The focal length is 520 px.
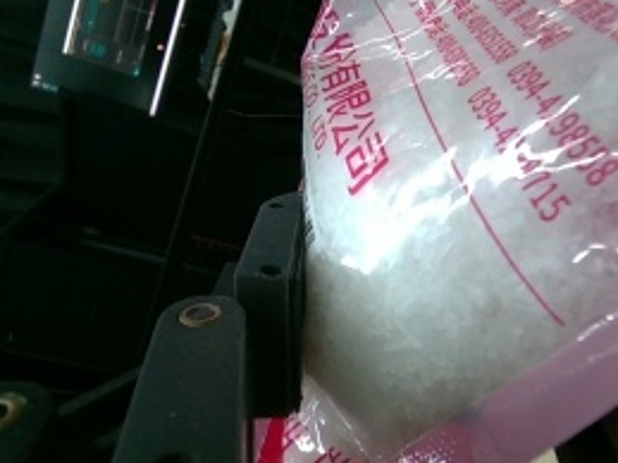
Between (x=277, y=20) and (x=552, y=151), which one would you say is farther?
(x=277, y=20)

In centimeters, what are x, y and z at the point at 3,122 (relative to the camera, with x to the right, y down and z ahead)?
(-113.7, -40.6, 201.4)

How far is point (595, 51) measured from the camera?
7.3cm

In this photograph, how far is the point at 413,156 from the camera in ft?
0.273

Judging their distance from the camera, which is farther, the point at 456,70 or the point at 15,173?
the point at 15,173

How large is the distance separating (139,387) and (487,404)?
43 mm

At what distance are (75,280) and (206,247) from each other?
1.318 ft

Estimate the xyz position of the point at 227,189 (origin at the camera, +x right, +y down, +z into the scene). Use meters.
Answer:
(-0.232, -0.121, 1.527)

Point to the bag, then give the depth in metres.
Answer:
[564, 189], 0.064 metres

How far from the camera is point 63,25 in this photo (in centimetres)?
159.8

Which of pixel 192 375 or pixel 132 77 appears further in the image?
pixel 132 77

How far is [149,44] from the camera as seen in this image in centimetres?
162.8

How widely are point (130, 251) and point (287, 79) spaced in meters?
0.695

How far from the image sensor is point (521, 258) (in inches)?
2.54

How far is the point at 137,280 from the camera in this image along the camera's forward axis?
1581 mm

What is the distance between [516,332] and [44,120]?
2256mm

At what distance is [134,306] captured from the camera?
5.253ft

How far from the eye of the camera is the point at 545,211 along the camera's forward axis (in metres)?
0.064
